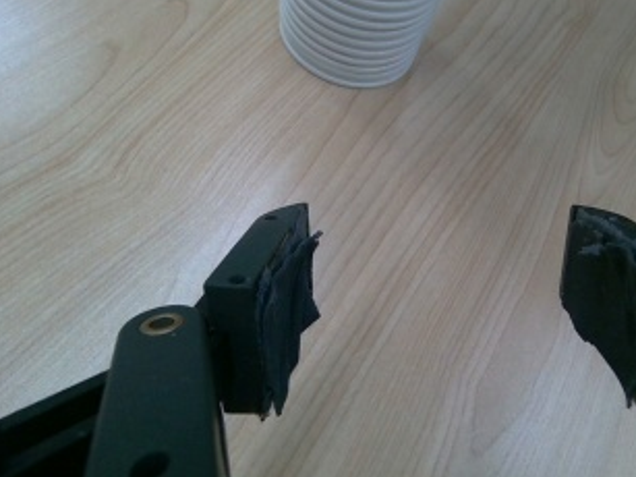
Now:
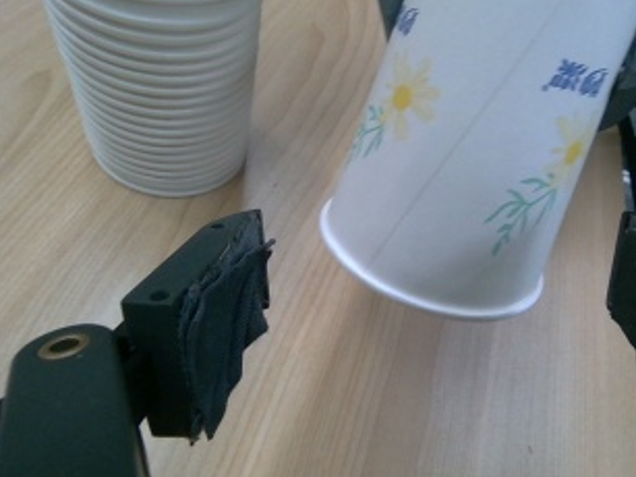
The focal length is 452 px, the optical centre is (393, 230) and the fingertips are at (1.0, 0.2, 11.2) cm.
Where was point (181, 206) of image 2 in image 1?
[349, 97]
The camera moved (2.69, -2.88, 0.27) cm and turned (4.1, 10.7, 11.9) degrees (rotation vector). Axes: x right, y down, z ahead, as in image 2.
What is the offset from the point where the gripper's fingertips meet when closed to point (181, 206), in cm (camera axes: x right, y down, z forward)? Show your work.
Same point in image 1: (349, 97)
Lens distortion: small
Corrected for the turn = (349, 97) rotated by (-4.1, -10.7, -11.9) degrees = (239, 148)
Parallax in x = 239 − 181 = 58 px
Pixels from centre = 239 − 393 = -154 px
Depth = (focal length × move right − pixels from centre × move ahead) ÷ parallax = (452 × 2.69 − (-154) × 0.27) ÷ 58 = (1215.88 − (-41.58)) ÷ 58 = 1257.46 ÷ 58 = 21.7 cm
Right of the camera = (x − centre x) × depth ÷ focal length = (181 − 393) × 21.7 ÷ 452 = -10.2 cm
Down from the camera = (y − centre y) × depth ÷ focal length = (206 − 230) × 21.7 ÷ 452 = -1.2 cm
Offset = (right, down, depth) − fingertips = (-10.2, -1.2, 21.7) − (1.0, 0.2, 11.2) = (-11.2, -1.4, 10.5) cm
Would the fingertips close on that exact spot? no
